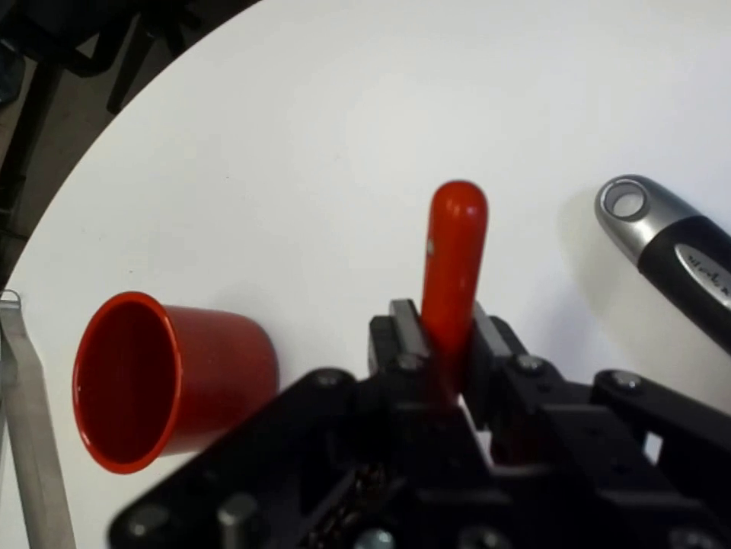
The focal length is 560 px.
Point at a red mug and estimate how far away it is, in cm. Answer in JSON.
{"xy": [176, 363], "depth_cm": 27.1}
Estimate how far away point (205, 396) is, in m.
0.28
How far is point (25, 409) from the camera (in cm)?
48.4
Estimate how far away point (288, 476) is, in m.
0.10
